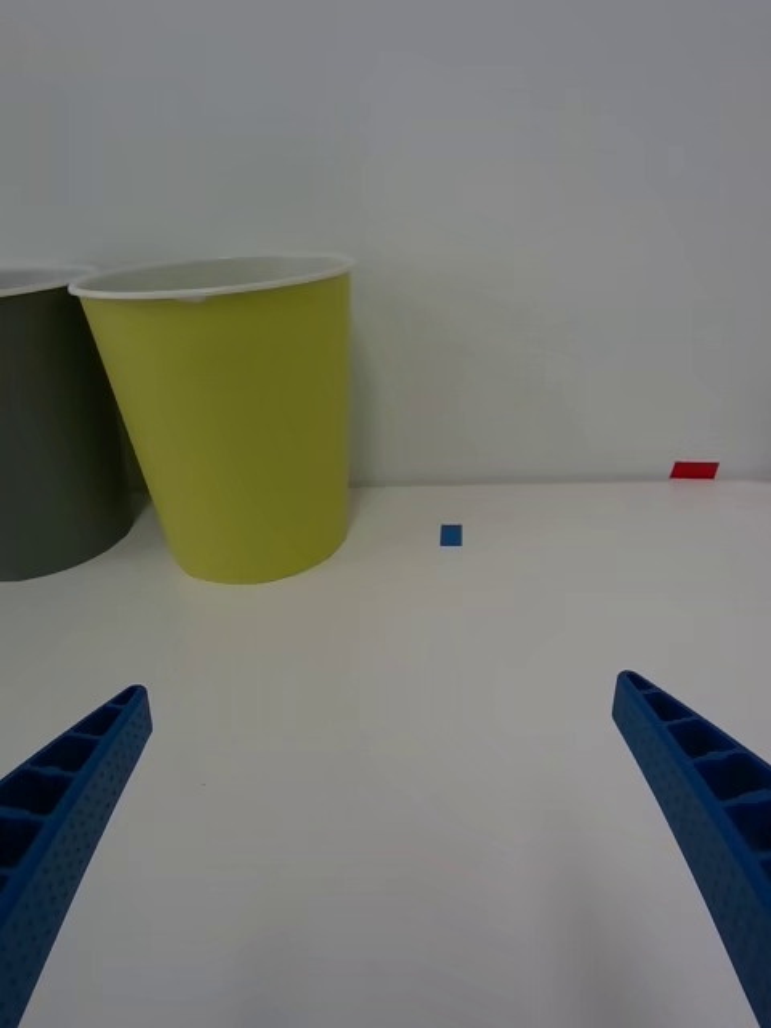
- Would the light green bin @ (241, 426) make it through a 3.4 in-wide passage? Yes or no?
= No.
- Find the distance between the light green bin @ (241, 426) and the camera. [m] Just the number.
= 0.434
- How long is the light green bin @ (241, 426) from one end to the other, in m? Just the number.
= 0.280
